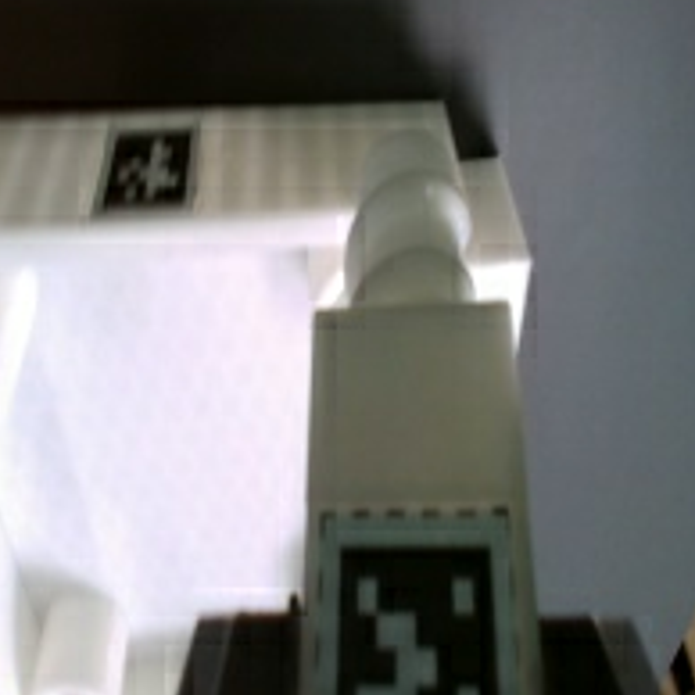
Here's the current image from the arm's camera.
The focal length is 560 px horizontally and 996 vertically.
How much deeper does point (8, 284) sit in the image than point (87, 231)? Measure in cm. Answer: Relative to point (87, 231), point (8, 284) is further back by 2.2 cm.
